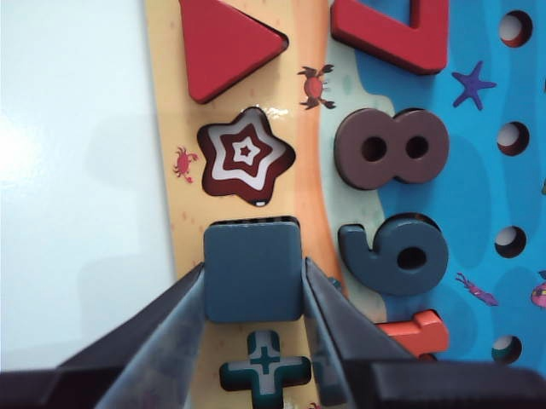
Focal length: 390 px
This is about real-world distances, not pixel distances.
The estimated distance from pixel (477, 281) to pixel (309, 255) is 0.066 meters.
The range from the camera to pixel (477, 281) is 0.150 meters.
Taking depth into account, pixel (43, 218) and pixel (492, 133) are 0.158 meters apart.
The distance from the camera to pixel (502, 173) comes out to 0.143 meters.
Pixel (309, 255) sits 0.143 meters from the camera.
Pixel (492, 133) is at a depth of 0.140 meters.
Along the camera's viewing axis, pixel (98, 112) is 0.130 meters out.
